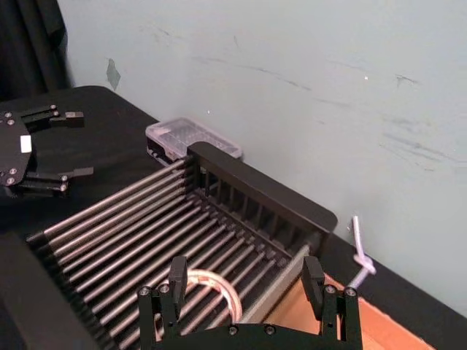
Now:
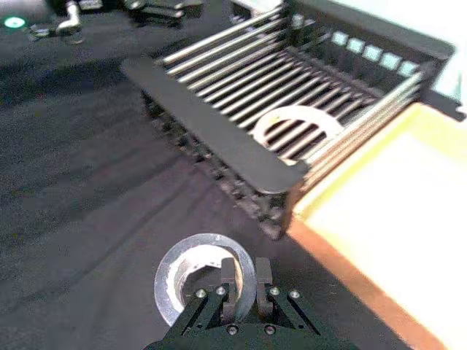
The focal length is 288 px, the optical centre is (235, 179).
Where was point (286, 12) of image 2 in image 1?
[192, 162]
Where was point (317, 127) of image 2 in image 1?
[218, 292]
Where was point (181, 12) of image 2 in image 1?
[66, 185]
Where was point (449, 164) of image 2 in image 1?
hidden
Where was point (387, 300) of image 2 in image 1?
out of view
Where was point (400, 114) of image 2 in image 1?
[297, 280]
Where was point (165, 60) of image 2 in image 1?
[45, 232]
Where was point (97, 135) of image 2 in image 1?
out of view
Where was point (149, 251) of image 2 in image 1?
out of view
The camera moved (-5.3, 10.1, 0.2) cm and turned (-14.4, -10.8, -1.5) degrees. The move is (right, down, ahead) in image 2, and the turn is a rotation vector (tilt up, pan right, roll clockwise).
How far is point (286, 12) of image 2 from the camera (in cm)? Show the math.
Match in image 1: (192, 162)
Lens distortion: small
Corrected for the turn = (192, 162) rotated by (14.4, 10.8, 1.5) degrees = (248, 87)
Parallax in y = 87 - 12 = 75 px
Pixels from centre = 87 - 179 = -92 px
Depth = (focal length · move down - pixels from centre · move ahead) / parallax = (288 · 10.1 - (-92) · 0.2) / 75 = (2908.8 - (-18.4)) / 75 = 2927.2 / 75 = 39.0 cm
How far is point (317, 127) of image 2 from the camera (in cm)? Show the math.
Match in image 1: (218, 292)
Lens distortion: small
Corrected for the turn = (218, 292) rotated by (14.4, 10.8, 1.5) degrees = (270, 215)
Parallax in y = 215 - 127 = 88 px
Pixels from centre = 215 - 179 = 36 px
Depth = (focal length · move down - pixels from centre · move ahead) / parallax = (288 · 10.1 - 36 · 0.2) / 88 = (2908.8 - 7.2) / 88 = 2901.6 / 88 = 33.0 cm
